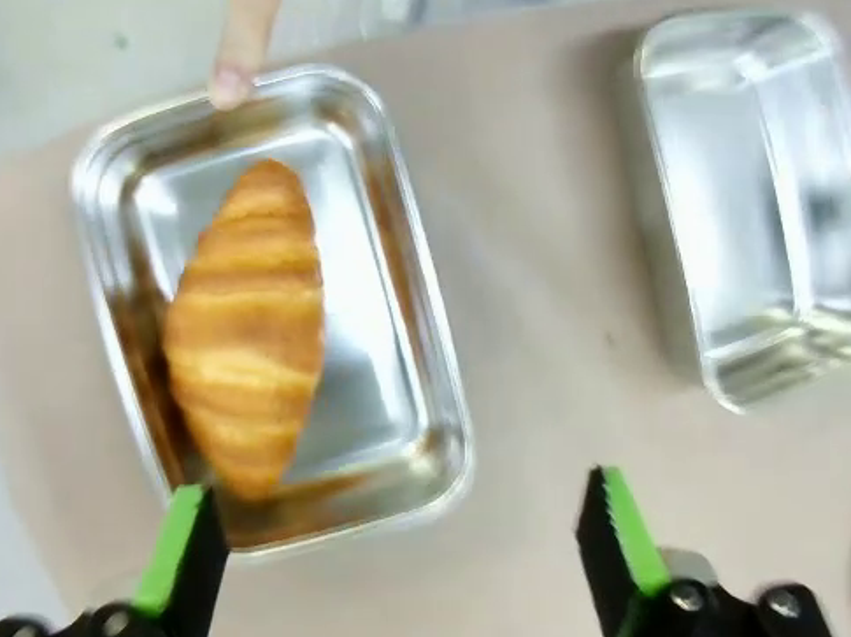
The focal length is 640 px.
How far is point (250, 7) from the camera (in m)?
0.203
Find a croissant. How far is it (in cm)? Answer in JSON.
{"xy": [244, 322], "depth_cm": 24.6}
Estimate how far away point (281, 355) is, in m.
0.251
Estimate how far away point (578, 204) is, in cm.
29.3
